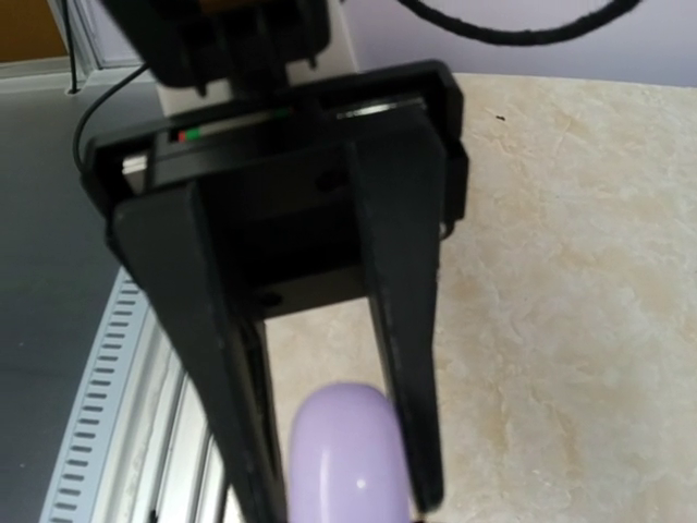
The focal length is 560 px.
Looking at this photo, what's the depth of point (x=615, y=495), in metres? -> Estimated at 0.336 m.
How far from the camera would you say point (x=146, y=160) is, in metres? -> The camera is 0.141 m from point (x=146, y=160).
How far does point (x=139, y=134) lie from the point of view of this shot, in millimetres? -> It's roughly 142 mm from the lens.
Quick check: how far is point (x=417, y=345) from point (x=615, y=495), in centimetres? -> Approximately 31.3 cm.
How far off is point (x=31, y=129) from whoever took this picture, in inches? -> Roughly 24.7 in from the viewpoint.
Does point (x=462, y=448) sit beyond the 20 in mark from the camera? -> No
